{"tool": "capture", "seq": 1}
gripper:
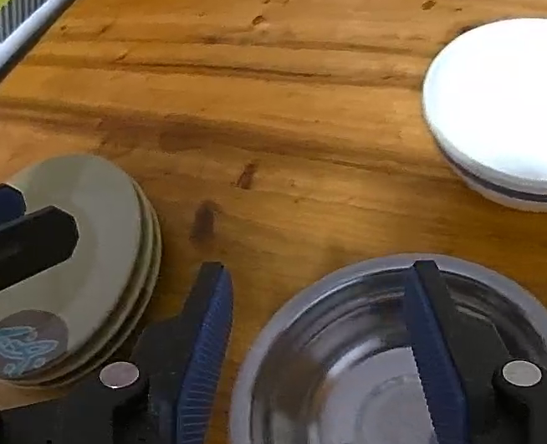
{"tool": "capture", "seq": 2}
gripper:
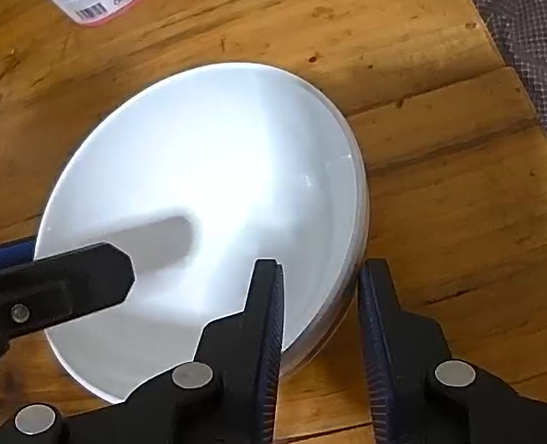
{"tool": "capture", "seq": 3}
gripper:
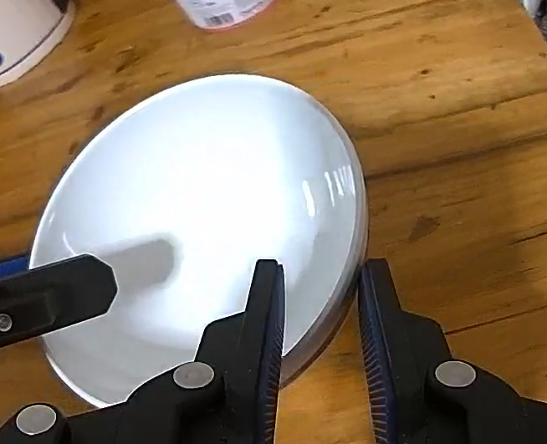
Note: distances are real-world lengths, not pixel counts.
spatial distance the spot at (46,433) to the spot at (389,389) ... 5.6 cm
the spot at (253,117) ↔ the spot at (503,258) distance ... 14.0 cm
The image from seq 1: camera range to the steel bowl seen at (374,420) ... 20.8 cm
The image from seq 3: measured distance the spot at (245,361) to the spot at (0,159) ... 44.3 cm
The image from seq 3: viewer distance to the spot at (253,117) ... 17.0 cm
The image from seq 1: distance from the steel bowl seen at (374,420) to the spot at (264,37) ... 30.0 cm
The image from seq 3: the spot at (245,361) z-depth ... 8.9 cm
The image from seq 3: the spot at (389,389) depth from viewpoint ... 8.2 cm
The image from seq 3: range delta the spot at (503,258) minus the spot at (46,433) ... 15.7 cm
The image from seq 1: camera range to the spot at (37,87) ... 45.4 cm
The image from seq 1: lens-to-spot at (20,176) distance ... 32.0 cm
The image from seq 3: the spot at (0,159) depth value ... 44.1 cm
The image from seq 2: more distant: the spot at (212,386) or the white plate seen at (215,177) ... the white plate seen at (215,177)
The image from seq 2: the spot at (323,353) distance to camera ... 17.8 cm
